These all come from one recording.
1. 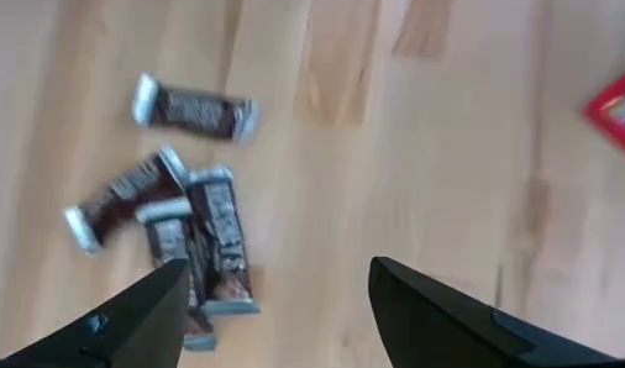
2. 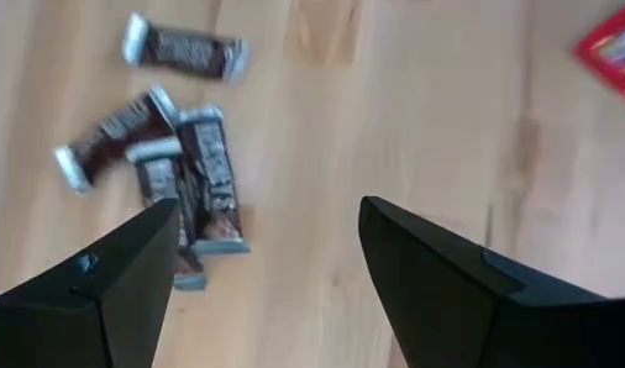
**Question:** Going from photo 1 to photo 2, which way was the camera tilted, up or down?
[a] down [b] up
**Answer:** [a] down

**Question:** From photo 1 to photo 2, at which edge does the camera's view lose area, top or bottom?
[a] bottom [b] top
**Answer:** [b] top

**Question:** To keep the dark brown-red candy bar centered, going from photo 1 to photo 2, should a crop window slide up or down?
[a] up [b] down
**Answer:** [a] up

